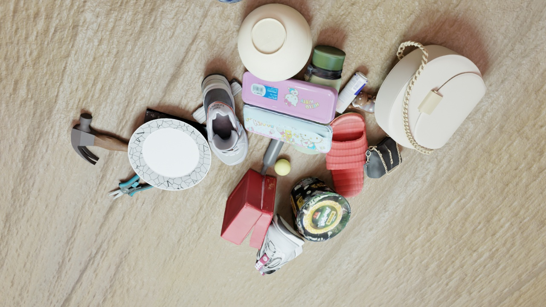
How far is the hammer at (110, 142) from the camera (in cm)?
93.3
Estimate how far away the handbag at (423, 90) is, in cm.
82.8
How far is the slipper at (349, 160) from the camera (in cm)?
93.5
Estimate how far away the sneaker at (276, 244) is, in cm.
97.2
